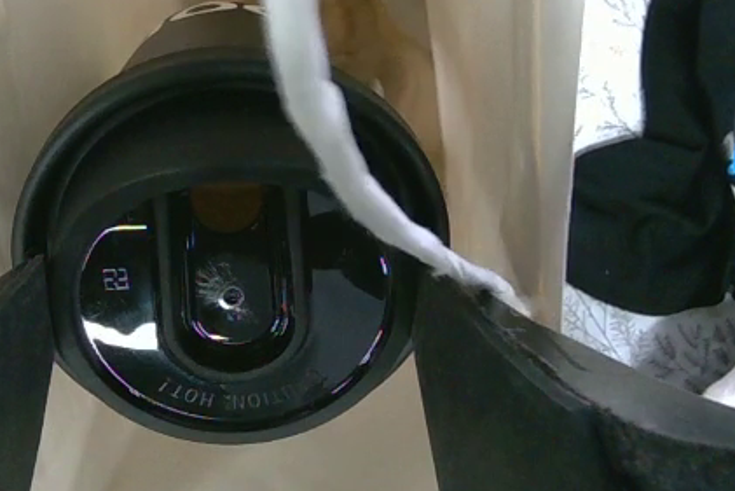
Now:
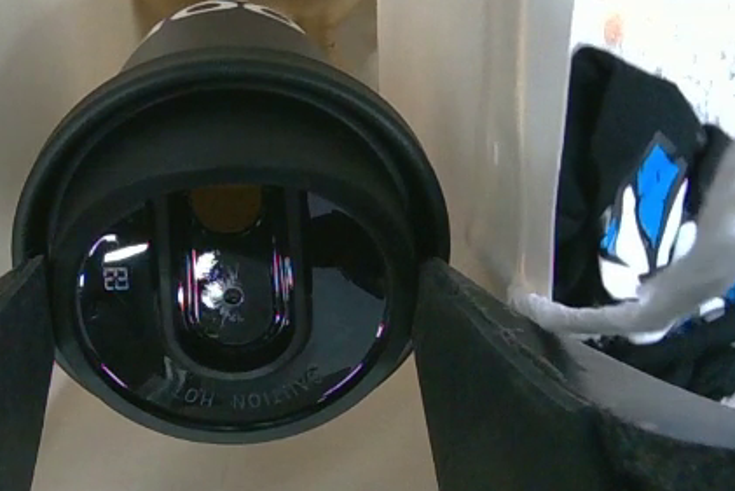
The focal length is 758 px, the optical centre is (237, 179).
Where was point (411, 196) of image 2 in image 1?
moved
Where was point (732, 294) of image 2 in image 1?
out of view
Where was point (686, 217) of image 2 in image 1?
out of view
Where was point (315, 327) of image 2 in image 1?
moved
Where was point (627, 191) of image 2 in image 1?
out of view
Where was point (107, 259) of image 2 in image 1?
moved
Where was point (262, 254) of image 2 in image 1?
moved
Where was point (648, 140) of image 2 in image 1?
out of view
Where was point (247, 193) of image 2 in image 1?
moved
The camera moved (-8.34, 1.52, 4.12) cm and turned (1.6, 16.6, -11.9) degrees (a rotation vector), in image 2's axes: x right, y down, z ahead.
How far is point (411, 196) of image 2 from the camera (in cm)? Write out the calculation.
In image 1: it moved, so can't triangulate
Depth by eye ≈ 14.5 cm
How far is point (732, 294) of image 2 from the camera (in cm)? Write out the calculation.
In image 1: out of view, so can't triangulate
Depth by eye ≈ 51.3 cm
